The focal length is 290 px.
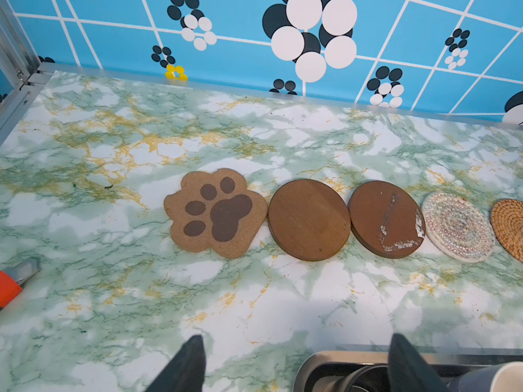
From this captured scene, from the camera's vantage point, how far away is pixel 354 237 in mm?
377

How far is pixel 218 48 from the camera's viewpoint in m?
0.494

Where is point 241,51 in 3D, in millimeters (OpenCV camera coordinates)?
(-31, -233, 496)

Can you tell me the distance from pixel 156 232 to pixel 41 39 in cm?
38.9

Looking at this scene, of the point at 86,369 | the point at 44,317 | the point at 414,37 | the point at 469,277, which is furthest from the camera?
the point at 414,37

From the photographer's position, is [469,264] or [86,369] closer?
[86,369]

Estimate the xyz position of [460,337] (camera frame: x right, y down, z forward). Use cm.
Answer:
(23.0, 15.2, 31.8)

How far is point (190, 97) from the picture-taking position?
0.494m

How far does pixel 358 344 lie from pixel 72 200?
36.8 cm

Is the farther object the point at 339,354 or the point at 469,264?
the point at 469,264

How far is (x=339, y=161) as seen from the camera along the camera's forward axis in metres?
0.444

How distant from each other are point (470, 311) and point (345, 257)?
0.161 m

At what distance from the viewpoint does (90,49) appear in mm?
514

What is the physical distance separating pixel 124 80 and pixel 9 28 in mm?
165

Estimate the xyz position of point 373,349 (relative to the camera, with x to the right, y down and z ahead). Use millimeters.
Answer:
(123, 154, 309)

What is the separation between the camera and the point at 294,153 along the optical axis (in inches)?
17.61

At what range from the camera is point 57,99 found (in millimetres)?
468

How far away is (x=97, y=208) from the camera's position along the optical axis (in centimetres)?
37.8

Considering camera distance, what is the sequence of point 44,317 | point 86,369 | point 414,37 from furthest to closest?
point 414,37 → point 44,317 → point 86,369

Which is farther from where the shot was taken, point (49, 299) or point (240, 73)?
point (240, 73)

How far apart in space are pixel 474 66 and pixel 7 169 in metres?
0.727

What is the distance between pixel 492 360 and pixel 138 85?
1.967 feet

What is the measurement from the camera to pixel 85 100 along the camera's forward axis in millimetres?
472
